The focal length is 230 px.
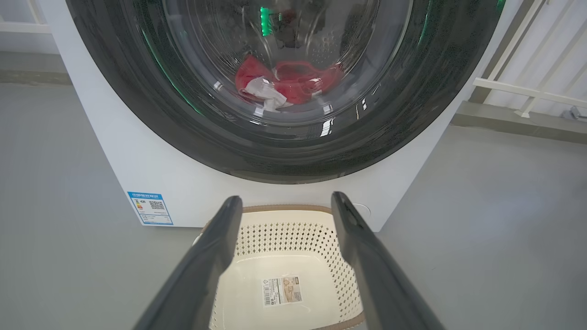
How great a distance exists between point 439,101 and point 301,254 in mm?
399

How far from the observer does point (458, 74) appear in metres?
0.269

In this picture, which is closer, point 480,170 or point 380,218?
point 380,218

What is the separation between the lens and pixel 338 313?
0.409 metres

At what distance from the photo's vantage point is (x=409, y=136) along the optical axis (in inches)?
12.75

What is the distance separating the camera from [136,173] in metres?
0.396

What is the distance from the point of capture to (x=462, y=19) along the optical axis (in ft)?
0.765

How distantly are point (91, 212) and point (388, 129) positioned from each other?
683 millimetres

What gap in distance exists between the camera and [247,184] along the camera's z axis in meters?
0.425

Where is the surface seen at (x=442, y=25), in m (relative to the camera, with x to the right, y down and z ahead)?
(0.170, -0.153, 0.242)

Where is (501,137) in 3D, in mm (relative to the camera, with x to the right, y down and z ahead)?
(1098, -125, 1122)

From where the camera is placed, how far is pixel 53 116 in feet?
2.586

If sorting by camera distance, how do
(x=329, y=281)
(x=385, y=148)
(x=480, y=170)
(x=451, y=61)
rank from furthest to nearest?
1. (x=480, y=170)
2. (x=329, y=281)
3. (x=385, y=148)
4. (x=451, y=61)

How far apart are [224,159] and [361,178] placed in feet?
0.837

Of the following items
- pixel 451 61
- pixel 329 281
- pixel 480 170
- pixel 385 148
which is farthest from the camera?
pixel 480 170

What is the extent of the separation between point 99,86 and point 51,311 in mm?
411

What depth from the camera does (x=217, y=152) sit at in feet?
1.085

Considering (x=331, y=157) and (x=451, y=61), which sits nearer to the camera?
(x=451, y=61)

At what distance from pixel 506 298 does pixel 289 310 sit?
1.641 feet

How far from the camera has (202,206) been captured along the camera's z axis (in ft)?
1.508

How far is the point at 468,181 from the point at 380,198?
1.849 ft

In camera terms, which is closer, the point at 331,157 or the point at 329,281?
the point at 331,157

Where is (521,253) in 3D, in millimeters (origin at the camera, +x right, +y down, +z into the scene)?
(631, 255, 578)
